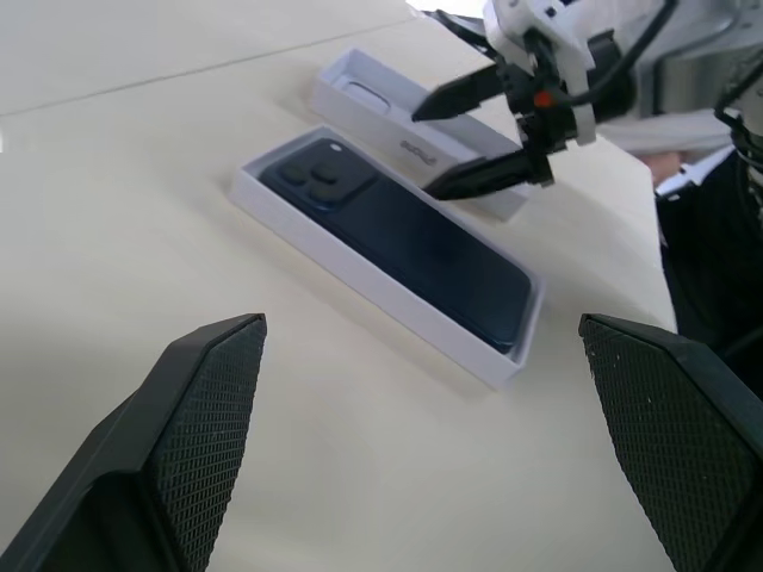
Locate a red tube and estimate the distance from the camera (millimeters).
not in view
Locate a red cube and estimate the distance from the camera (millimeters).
not in frame
